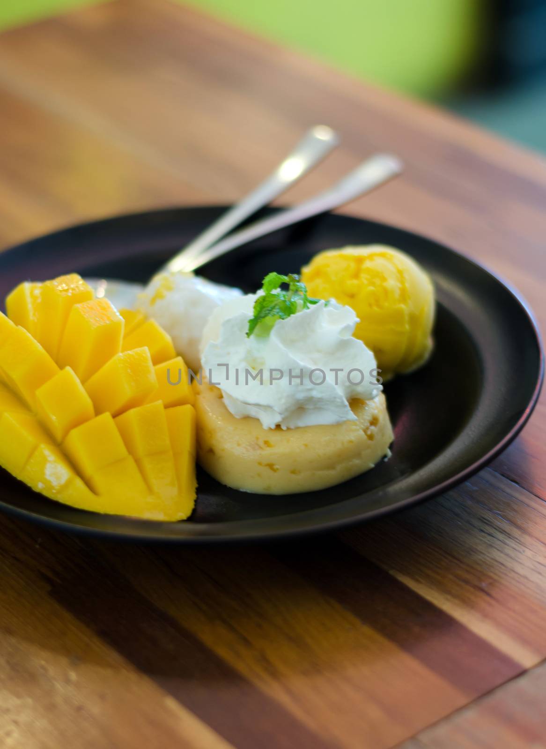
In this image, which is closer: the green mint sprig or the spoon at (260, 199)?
The green mint sprig.
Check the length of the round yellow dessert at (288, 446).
69 mm.
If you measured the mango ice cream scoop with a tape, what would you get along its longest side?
58 mm.
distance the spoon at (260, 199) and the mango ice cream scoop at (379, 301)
122 mm.
